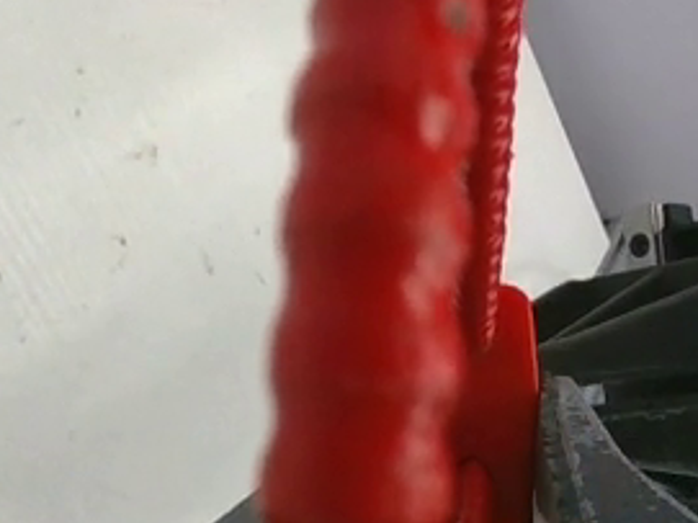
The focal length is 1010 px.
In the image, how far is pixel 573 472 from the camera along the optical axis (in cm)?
10.0

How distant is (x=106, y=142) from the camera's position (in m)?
0.38

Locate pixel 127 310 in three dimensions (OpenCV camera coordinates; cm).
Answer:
(-7.7, 1.7, 36.9)

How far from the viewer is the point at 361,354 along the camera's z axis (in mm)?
63

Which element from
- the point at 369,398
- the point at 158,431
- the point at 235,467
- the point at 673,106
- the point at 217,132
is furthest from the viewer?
the point at 673,106

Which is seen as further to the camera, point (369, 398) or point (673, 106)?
point (673, 106)

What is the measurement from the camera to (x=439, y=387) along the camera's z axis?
6.7cm

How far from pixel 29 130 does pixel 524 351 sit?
260 millimetres

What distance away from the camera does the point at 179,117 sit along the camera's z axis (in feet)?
1.35

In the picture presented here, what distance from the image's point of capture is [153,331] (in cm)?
37.5

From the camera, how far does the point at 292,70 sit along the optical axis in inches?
18.82

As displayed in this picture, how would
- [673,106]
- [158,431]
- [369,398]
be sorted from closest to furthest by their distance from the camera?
[369,398]
[158,431]
[673,106]

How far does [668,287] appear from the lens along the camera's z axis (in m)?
0.21

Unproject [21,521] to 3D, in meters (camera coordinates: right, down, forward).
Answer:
(-0.097, 0.078, 0.316)

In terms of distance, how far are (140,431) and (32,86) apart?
0.404 feet

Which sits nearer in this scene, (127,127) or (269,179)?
(127,127)

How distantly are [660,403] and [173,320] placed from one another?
0.776ft

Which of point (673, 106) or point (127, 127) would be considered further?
point (673, 106)

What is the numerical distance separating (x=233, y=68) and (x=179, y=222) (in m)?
0.08

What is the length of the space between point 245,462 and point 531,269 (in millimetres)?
298

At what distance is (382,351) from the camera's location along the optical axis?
6.3 centimetres

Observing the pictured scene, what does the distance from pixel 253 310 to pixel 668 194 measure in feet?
1.48

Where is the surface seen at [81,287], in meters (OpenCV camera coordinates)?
(-0.089, 0.009, 0.355)
